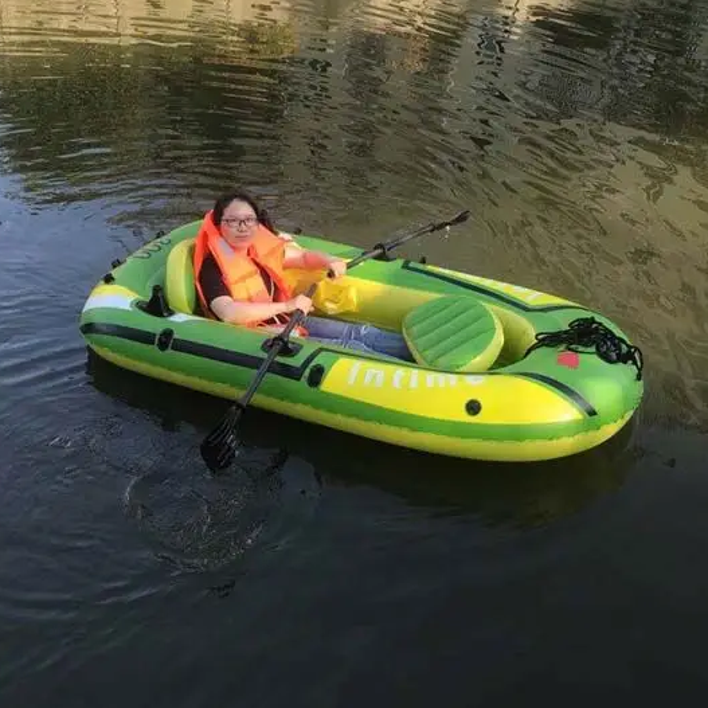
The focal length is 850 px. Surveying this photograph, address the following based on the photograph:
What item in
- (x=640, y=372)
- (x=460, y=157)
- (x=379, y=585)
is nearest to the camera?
(x=379, y=585)

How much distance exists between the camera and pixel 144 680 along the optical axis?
3.41 metres

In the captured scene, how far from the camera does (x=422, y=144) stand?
891cm

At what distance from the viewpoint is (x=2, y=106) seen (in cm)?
914

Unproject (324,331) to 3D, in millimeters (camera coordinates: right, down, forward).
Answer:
(-186, -144, 5331)

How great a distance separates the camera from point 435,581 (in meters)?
3.96

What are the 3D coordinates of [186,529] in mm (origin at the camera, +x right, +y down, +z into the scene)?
(-806, 843, 4083)

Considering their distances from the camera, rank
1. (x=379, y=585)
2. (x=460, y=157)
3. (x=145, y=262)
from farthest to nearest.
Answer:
1. (x=460, y=157)
2. (x=145, y=262)
3. (x=379, y=585)

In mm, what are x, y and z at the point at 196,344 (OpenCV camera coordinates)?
(-903, -54, 4861)

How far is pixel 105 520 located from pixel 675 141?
7.67 meters

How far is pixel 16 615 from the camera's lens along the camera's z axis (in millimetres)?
3601

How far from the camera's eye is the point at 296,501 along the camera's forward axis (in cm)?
434

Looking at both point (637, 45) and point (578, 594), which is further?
point (637, 45)

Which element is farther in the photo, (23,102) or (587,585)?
(23,102)

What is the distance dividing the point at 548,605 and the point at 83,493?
7.56ft

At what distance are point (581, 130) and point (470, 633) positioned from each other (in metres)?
7.01

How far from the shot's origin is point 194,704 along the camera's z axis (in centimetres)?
334

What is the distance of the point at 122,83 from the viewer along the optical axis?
993cm

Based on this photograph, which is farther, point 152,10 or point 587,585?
point 152,10

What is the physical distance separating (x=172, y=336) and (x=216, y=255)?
55 centimetres

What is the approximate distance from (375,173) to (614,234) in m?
2.35

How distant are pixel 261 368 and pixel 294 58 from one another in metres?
7.85

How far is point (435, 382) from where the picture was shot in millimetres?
4563
